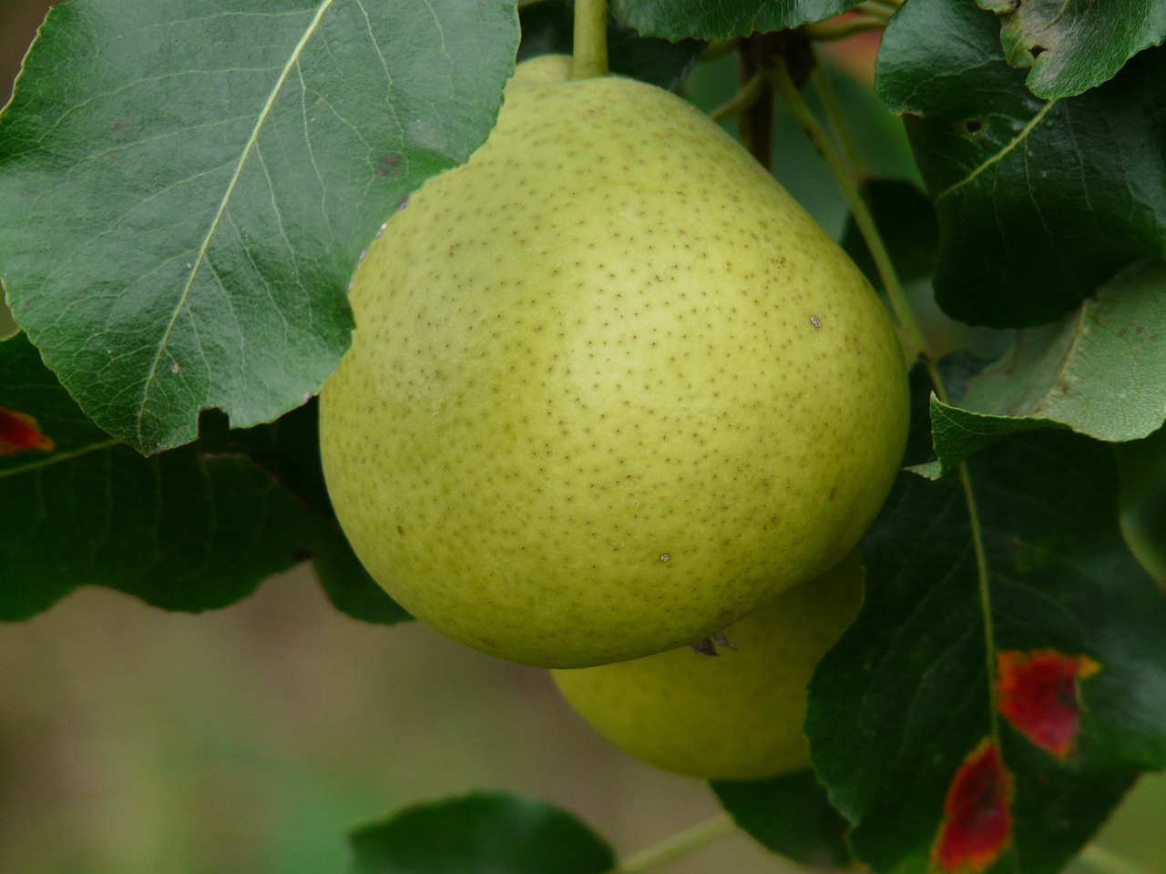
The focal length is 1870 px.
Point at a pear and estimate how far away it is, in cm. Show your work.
Location: (605, 383)
Edge pixels: (452, 635), (745, 155)
Size in the image = √((745 − 452)² + (635 − 155)²) = 562 px
Physical size ≈ 6.7 cm
Depth = focal length × physical size / size in the image = 1870 × 6.7 / 562 = 22.3 cm
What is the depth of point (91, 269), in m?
0.213
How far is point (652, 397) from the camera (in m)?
0.217
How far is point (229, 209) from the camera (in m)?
0.213
